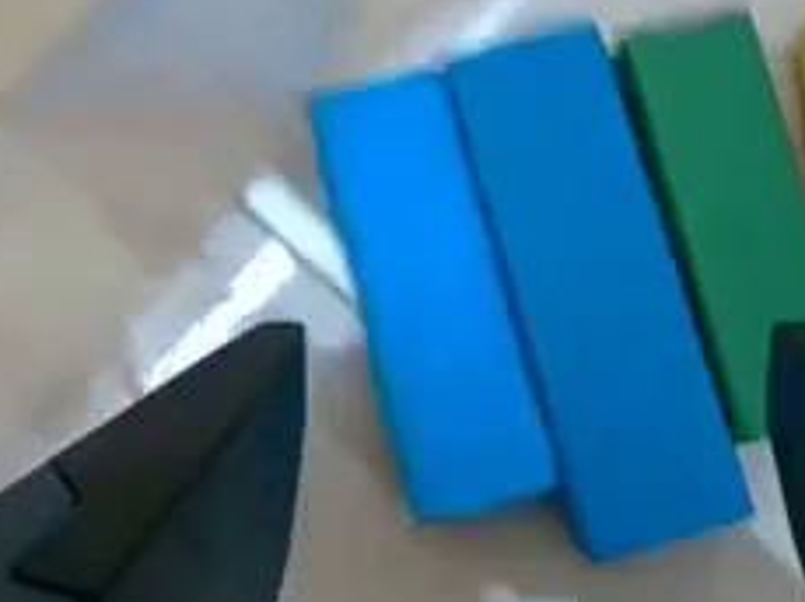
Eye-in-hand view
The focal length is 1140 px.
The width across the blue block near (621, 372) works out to 1 in.
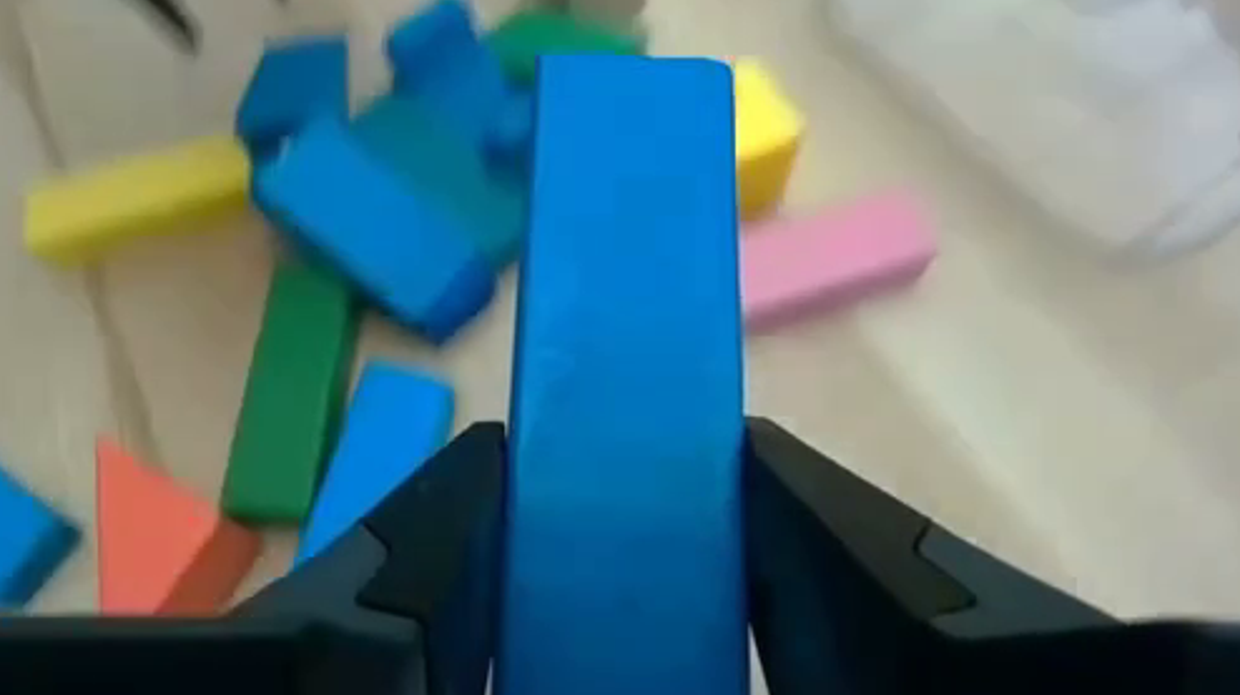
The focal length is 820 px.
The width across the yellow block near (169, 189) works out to 1 in.
